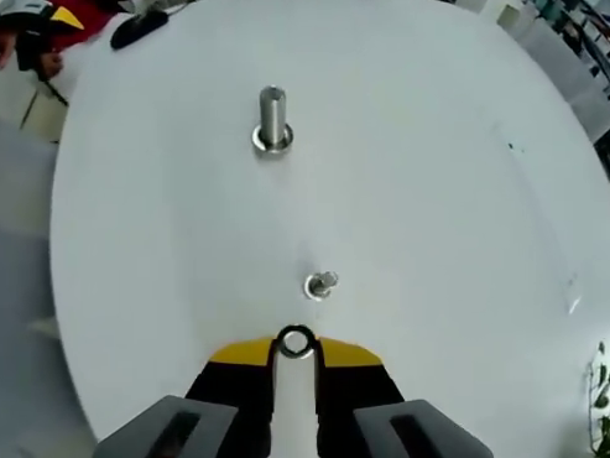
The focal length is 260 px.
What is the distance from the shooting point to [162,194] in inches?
8.11

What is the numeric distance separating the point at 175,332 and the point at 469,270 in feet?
0.86

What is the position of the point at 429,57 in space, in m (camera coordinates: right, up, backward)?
(0.205, 0.269, -0.318)

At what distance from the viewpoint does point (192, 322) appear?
7.01 inches

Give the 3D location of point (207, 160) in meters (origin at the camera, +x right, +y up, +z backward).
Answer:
(-0.088, 0.062, -0.220)

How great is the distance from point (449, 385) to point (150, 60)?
51.8cm

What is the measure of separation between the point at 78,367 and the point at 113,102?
306mm

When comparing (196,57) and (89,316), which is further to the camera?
(196,57)

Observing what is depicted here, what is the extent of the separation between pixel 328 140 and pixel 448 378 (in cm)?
24.8

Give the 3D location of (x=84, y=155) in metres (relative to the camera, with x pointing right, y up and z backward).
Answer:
(-0.247, 0.084, -0.210)

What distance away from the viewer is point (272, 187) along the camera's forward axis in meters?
0.22

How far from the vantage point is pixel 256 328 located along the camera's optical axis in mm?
183

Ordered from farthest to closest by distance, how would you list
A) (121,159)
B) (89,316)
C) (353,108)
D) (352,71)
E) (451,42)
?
(451,42) > (352,71) > (353,108) > (121,159) > (89,316)

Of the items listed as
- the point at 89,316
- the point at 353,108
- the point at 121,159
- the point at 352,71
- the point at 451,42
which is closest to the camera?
the point at 89,316

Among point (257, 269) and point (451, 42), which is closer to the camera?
point (257, 269)

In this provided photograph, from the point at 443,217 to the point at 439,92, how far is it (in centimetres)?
19.0

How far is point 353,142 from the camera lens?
241 millimetres

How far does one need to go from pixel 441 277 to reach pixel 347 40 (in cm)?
33.0

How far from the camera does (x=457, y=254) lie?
21.8 centimetres

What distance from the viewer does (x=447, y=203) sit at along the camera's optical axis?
0.764 ft

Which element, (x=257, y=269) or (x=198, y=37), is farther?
(x=198, y=37)

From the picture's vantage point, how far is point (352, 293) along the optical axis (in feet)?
0.65

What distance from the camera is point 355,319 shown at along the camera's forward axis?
192 millimetres
